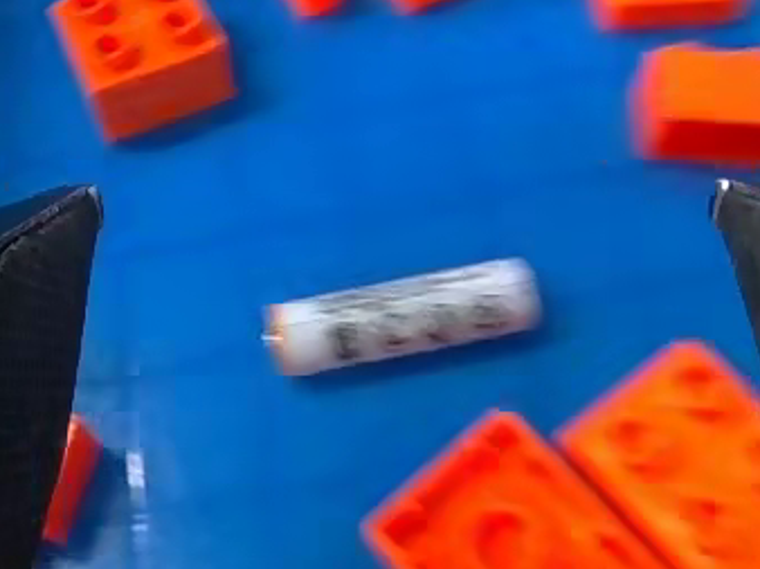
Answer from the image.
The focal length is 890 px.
The overall length of the battery seen at (401, 315) works out to 5.2 cm.
Side to side, the width of the battery seen at (401, 315) is about 1.4 cm.
The battery seen at (401, 315) has a depth from the camera of 16.4 cm.
